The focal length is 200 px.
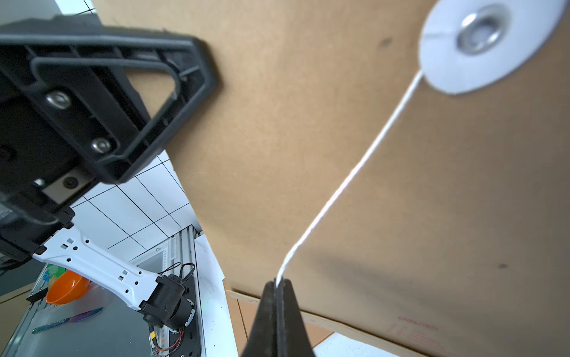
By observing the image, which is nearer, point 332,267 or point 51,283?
point 332,267

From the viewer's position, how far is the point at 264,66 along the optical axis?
6.4cm

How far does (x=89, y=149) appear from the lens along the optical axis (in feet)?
0.32

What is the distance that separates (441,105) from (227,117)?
0.228ft

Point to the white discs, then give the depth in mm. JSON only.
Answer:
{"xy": [474, 40], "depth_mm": 44}

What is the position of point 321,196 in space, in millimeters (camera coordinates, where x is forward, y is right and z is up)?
(90, 20, -8)

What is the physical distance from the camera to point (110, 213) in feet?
2.01

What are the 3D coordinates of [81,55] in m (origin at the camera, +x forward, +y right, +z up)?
(0.073, -0.072, 0.042)

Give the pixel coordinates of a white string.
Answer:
(356, 168)

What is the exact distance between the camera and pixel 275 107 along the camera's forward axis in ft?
0.23

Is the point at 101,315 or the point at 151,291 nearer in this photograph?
the point at 151,291

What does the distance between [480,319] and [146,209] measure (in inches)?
30.24

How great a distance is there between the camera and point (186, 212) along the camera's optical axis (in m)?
0.72

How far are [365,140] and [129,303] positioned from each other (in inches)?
20.30

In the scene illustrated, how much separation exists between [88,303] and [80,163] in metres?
0.81

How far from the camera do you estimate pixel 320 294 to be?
0.501 feet

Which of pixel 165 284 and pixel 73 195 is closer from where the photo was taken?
pixel 73 195

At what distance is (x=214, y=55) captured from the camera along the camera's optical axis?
6.7 cm

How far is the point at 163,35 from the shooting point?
2.58 inches
